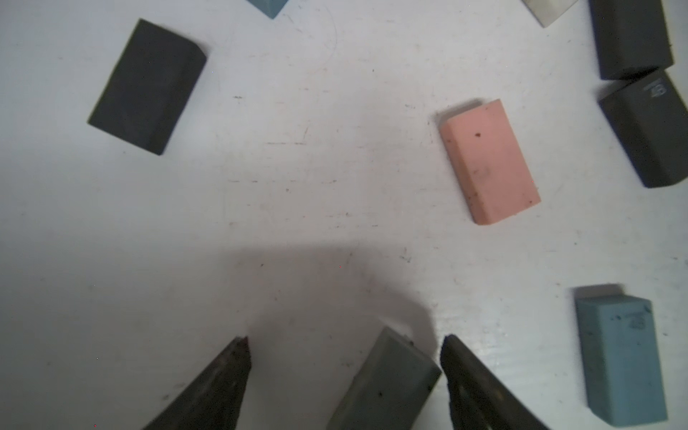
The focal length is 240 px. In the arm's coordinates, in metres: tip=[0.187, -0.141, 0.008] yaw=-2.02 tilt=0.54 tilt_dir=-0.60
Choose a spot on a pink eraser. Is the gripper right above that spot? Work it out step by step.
Pink eraser: at (488, 162)
Spot straight below the gripper: (341, 342)
Gap right in the image ≈ 0.059 m
Gap up in the image ≈ 0.068 m
Image right, in the arm's axes = (cos(yaw), sin(yaw)) = (cos(-2.02), sin(-2.02)) = (-0.434, -0.901)
Image up, in the arm's axes = (-sin(yaw), cos(yaw)) = (0.901, -0.434)
Move = gap right × image right + gap up × image up = 0.059 × (-0.434, -0.901) + 0.068 × (0.901, -0.434) = (0.036, -0.083) m
Target = tip + move = (0.187, -0.141) + (0.036, -0.083) = (0.223, -0.224) m
Distance to move = √(0.036² + (-0.083)²) = 0.090 m
Lined up (within 0.02 m)? 0.090 ≥ 0.02, so no
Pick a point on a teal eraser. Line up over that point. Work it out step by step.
Teal eraser: at (392, 384)
Spot straight below the gripper: (341, 342)
Gap right in the image ≈ 0.019 m
Gap up in the image ≈ -0.011 m
Image right, in the arm's axes = (cos(yaw), sin(yaw)) = (cos(-2.02), sin(-2.02)) = (-0.434, -0.901)
Image up, in the arm's axes = (-sin(yaw), cos(yaw)) = (0.901, -0.434)
Move = gap right × image right + gap up × image up = 0.019 × (-0.434, -0.901) + (-0.011) × (0.901, -0.434) = (-0.018, -0.012) m
Target = tip + move = (0.187, -0.141) + (-0.018, -0.012) = (0.169, -0.153) m
Distance to move = √((-0.018)² + (-0.012)²) = 0.022 m
Already lined up (within 0.02 m)? 0.022 ≥ 0.02, so no
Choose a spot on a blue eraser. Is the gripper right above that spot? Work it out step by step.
Blue eraser: at (624, 388)
Spot straight below the gripper: (341, 342)
Gap right in the image ≈ 0.111 m
Gap up in the image ≈ -0.015 m
Image right, in the arm's axes = (cos(yaw), sin(yaw)) = (cos(-2.02), sin(-2.02)) = (-0.434, -0.901)
Image up, in the arm's axes = (-sin(yaw), cos(yaw)) = (0.901, -0.434)
Move = gap right × image right + gap up × image up = 0.111 × (-0.434, -0.901) + (-0.015) × (0.901, -0.434) = (-0.062, -0.094) m
Target = tip + move = (0.187, -0.141) + (-0.062, -0.094) = (0.125, -0.235) m
Distance to move = √((-0.062)² + (-0.094)²) = 0.113 m
Lined up (within 0.02 m)? 0.113 ≥ 0.02, so no
